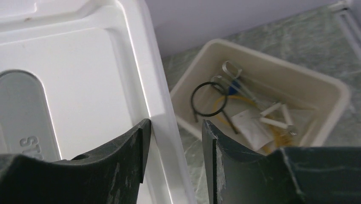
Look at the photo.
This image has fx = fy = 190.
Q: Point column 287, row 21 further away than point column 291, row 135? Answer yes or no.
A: Yes.
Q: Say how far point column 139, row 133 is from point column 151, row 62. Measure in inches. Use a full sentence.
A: A string stretched from point column 139, row 133 to point column 151, row 62 would measure 2.3 inches.
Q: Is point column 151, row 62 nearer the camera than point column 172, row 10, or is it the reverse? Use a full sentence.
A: In the comparison between point column 151, row 62 and point column 172, row 10, the closer to the camera is point column 151, row 62.
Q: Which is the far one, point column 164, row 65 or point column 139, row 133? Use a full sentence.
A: Between point column 164, row 65 and point column 139, row 133, the more distant from the lens is point column 164, row 65.
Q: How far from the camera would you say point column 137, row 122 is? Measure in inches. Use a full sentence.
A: Point column 137, row 122 sits 6.3 inches from the camera.
